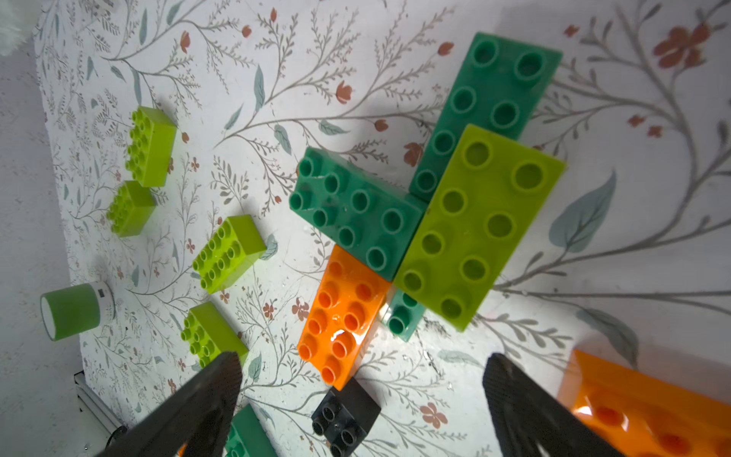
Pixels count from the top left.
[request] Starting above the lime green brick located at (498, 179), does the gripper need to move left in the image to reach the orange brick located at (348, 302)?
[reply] yes
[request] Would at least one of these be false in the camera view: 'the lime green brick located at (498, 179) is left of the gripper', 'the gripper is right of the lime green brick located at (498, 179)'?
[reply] yes
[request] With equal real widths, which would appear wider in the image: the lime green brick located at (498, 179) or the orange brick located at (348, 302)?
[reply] the lime green brick
